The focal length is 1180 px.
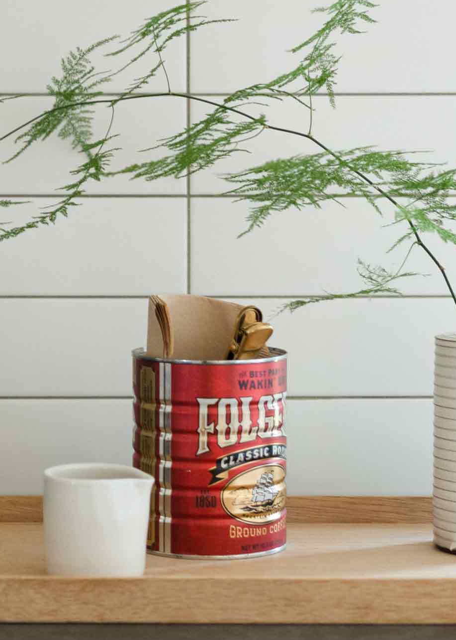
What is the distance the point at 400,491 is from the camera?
1333mm

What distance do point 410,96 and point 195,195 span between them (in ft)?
0.87

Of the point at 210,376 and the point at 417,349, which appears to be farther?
the point at 417,349

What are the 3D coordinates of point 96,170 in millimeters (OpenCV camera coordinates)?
(-142, -162, 1276)

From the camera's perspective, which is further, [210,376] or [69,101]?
[69,101]

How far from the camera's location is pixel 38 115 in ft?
4.32

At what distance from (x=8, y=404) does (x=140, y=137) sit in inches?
13.2

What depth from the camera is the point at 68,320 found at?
1340 millimetres

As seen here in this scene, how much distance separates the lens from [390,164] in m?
1.08

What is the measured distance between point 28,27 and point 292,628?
0.73 metres

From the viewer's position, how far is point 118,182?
4.34 ft

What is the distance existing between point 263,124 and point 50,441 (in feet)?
1.46

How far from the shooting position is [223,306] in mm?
1125

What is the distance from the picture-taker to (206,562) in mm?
1047

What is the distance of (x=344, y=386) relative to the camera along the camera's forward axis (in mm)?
1332

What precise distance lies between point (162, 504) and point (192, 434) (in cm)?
7

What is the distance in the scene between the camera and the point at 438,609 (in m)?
0.95

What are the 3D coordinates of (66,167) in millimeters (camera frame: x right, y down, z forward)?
(-181, -171, 1324)

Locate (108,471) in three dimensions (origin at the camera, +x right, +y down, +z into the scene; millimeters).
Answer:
(-103, 131, 1046)

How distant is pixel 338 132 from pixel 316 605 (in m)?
0.56
